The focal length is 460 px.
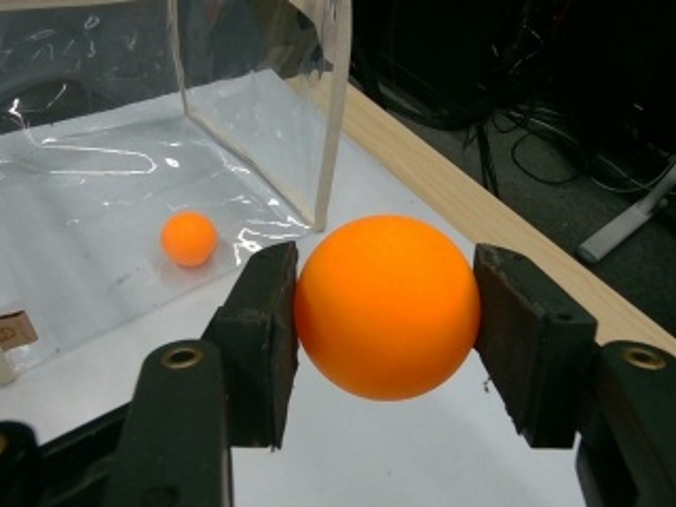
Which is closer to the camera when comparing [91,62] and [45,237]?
[45,237]

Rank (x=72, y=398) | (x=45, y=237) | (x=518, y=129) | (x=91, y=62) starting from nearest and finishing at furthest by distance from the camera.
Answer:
(x=72, y=398) → (x=45, y=237) → (x=91, y=62) → (x=518, y=129)

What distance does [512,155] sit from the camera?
5.231 ft

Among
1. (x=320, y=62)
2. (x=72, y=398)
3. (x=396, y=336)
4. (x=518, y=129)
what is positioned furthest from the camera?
(x=518, y=129)

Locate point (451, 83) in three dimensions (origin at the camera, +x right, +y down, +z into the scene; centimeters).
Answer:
(39.1, -58.8, 157.3)

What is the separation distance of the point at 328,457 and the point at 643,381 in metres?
0.25

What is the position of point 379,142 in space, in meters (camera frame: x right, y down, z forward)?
(0.047, -0.127, 0.523)

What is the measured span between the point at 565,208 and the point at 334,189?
125.7 centimetres

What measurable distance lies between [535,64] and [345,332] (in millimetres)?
1964

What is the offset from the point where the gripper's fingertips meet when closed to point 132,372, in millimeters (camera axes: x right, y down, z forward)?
(-143, 70, 184)

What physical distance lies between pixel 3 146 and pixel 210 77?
0.625ft

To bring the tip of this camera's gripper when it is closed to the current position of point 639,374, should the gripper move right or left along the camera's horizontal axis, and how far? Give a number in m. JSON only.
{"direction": "right", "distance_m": 0.029}

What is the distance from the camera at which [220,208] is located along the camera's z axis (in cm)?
39.7

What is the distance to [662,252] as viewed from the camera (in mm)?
1386

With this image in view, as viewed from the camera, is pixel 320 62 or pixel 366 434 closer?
pixel 366 434

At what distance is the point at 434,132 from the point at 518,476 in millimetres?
1458

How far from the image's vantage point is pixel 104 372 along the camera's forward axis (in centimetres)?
29.4

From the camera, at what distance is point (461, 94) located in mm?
1578

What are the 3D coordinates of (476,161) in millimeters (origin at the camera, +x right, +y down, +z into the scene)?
(468, -311, 1541)

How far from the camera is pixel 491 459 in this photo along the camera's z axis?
293mm

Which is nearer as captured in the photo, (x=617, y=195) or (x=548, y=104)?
(x=617, y=195)

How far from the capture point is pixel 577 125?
1.67 meters

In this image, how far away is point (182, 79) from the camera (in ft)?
1.47

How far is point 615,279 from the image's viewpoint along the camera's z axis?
4.211 feet

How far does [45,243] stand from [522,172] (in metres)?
1.49

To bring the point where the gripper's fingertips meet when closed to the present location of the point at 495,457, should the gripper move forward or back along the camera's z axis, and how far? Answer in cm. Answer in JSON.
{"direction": "forward", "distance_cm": 18.2}

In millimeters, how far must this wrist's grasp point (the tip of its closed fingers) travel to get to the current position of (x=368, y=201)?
322
